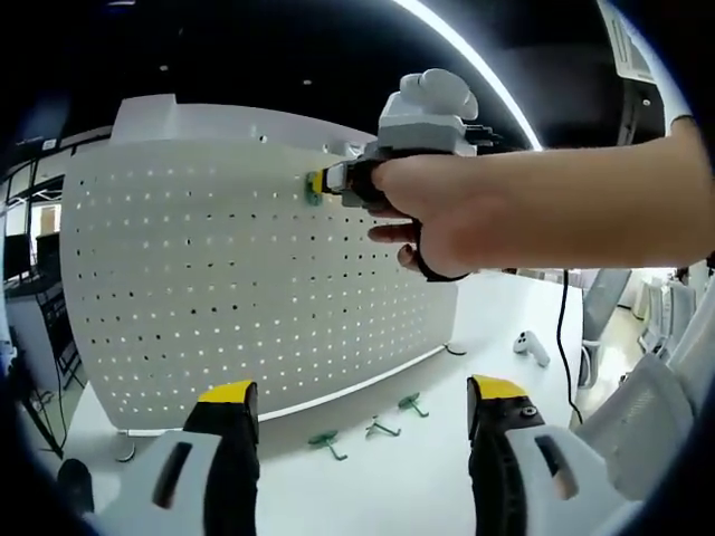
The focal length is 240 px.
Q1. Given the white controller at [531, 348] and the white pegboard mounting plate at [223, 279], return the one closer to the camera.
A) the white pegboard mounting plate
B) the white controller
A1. A

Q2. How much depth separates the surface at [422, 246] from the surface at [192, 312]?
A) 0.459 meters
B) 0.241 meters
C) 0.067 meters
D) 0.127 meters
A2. C

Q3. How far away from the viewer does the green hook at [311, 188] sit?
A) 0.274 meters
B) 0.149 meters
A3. A

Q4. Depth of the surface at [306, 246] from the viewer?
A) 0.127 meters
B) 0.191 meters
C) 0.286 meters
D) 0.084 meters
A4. C

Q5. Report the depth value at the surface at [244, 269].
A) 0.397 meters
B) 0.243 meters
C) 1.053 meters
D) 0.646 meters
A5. B

